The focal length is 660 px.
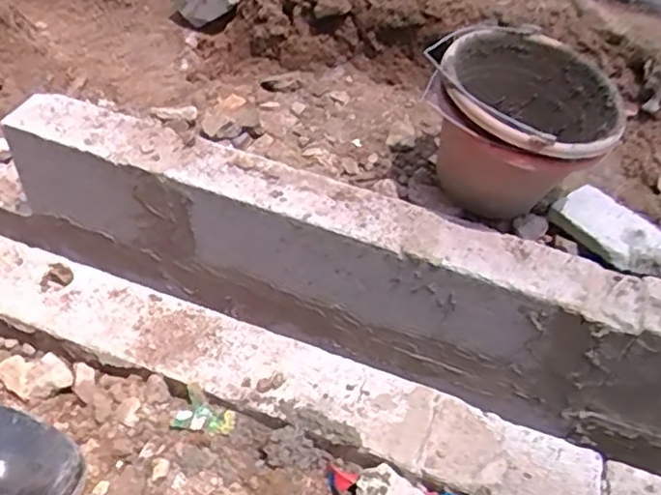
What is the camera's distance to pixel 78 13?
1.635 m

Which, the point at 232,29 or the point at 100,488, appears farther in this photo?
the point at 232,29

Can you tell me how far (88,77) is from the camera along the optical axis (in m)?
1.452

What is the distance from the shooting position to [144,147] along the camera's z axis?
96.4cm

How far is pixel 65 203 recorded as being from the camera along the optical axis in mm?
1058

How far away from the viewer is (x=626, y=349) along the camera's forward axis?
86.5cm

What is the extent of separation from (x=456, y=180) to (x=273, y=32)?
75.6 cm

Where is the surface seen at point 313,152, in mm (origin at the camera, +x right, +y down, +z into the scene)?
(-27, -150, 1039)

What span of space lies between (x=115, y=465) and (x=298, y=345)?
22.5cm

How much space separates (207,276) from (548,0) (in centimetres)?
97.7

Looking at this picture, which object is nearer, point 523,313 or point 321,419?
point 321,419

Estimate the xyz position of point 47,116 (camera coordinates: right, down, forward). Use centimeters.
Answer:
(-42.8, -19.8, 99.7)

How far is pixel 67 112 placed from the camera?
1.010 metres

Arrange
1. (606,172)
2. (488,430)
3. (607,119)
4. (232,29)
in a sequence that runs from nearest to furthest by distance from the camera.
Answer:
1. (488,430)
2. (607,119)
3. (606,172)
4. (232,29)

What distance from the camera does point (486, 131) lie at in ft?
2.712

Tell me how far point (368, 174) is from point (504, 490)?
0.519 meters

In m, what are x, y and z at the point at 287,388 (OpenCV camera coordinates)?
(-0.046, 0.150, 0.704)

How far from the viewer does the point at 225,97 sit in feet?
3.700

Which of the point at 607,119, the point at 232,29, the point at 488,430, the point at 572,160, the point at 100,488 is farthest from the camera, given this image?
the point at 232,29

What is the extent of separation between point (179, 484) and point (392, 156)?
61.5cm

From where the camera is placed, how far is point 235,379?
0.707 metres

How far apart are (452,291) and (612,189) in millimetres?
395

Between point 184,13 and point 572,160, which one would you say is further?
point 184,13
